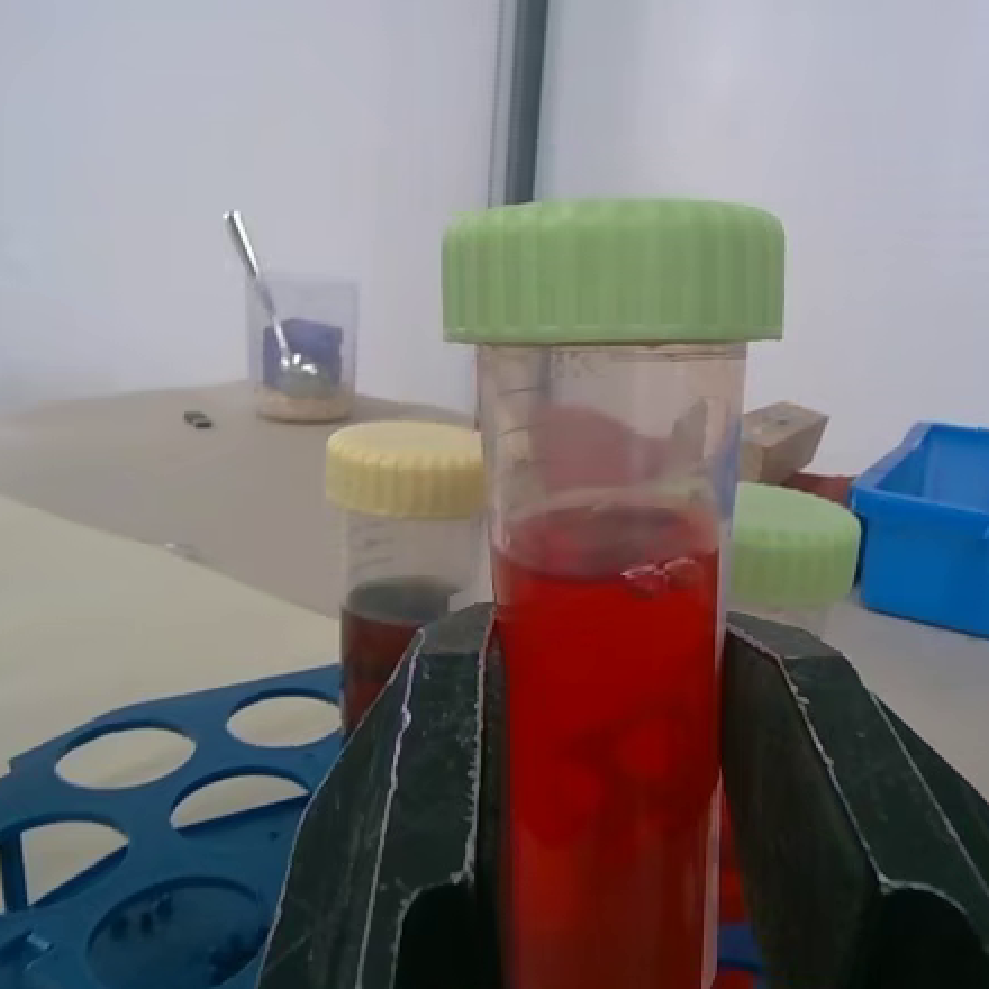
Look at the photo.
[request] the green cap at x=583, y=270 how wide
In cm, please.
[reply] 1.1 centimeters.
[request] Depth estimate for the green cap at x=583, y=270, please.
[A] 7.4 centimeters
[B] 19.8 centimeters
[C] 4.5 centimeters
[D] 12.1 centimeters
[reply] [A] 7.4 centimeters
